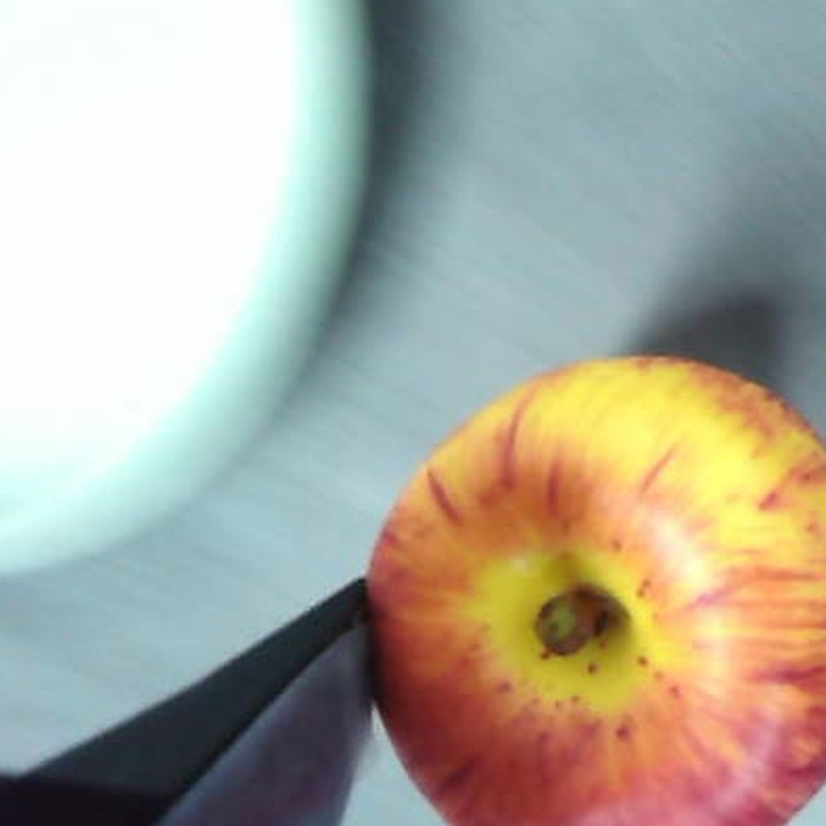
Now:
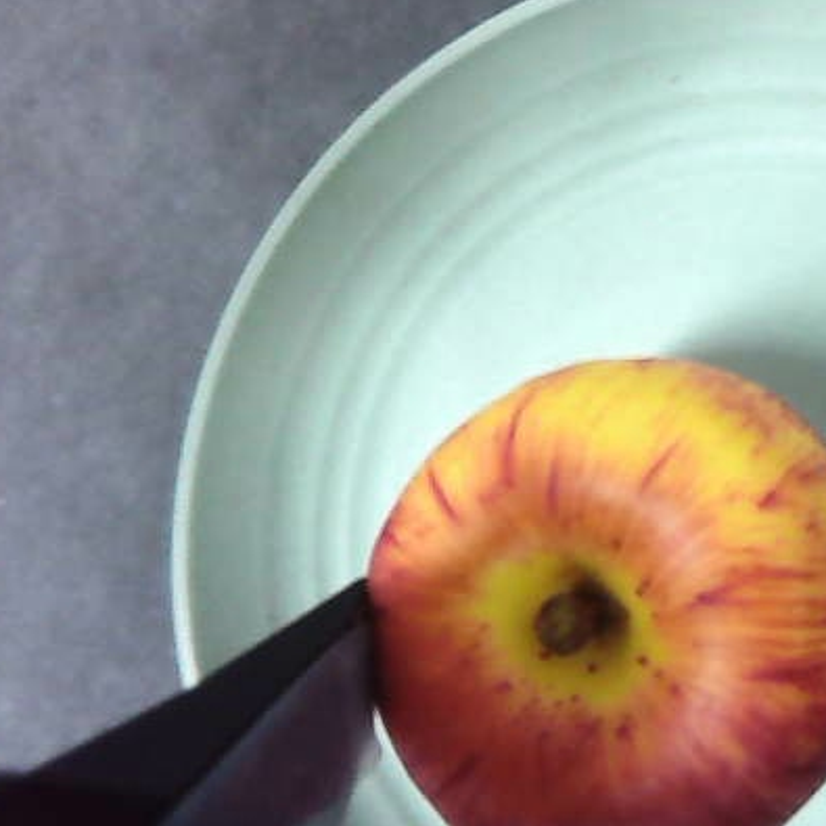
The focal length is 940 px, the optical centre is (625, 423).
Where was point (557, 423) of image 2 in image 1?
moved
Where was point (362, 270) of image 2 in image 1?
out of view
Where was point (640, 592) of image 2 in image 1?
moved
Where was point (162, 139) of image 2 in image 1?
out of view
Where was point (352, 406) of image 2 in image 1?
out of view
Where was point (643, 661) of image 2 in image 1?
moved
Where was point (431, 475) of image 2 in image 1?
moved
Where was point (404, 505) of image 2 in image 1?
moved
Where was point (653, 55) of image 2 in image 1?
out of view
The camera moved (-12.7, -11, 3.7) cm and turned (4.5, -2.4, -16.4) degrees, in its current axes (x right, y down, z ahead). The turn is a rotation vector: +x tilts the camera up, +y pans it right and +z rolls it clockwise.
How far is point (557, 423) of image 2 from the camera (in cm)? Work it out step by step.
Same point in image 1: it moved, so can't triangulate
Depth ≈ 10.8 cm
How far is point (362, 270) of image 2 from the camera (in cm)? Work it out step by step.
Same point in image 1: out of view, so can't triangulate
Depth ≈ 17.6 cm
